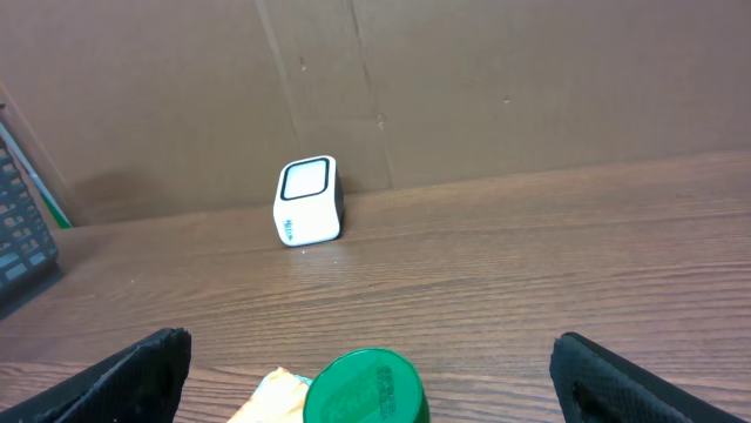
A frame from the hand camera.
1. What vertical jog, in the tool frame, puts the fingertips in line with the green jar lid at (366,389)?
101mm down.
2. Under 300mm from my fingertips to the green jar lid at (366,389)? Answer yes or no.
Yes.
